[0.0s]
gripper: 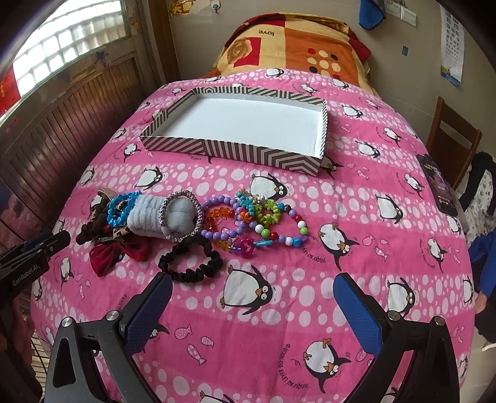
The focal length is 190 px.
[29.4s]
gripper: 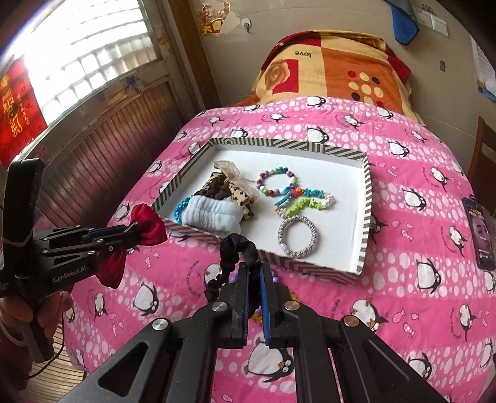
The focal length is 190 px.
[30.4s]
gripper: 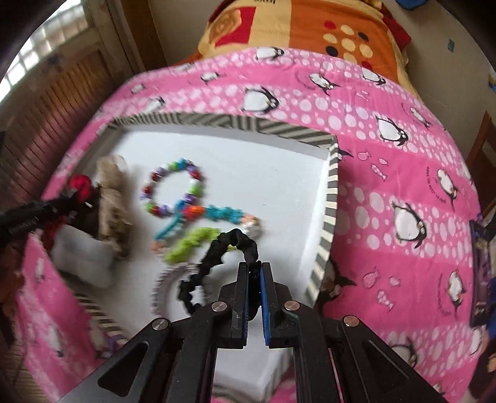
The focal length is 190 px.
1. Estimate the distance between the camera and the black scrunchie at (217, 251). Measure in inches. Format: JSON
{"answer_in": 5.0}
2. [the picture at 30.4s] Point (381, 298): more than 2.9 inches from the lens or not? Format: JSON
{"answer": true}
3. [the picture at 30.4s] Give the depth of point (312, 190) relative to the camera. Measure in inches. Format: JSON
{"answer_in": 6.7}
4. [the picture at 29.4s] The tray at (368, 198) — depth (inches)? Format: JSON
{"answer_in": 9.0}
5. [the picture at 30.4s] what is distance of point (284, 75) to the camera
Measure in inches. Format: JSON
{"answer_in": 9.1}
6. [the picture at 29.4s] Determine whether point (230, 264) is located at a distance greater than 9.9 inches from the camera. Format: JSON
{"answer": false}
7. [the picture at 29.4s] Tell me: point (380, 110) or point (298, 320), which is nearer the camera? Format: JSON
{"answer": "point (298, 320)"}
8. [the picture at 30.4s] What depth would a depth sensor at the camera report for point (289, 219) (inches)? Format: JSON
{"answer_in": 6.3}
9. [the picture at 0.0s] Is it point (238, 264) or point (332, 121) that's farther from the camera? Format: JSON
{"answer": "point (332, 121)"}
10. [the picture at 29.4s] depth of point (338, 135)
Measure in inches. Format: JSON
{"answer_in": 14.1}
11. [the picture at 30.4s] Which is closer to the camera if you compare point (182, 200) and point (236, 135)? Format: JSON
{"answer": "point (182, 200)"}
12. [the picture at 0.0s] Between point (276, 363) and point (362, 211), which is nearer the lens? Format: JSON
{"answer": "point (276, 363)"}
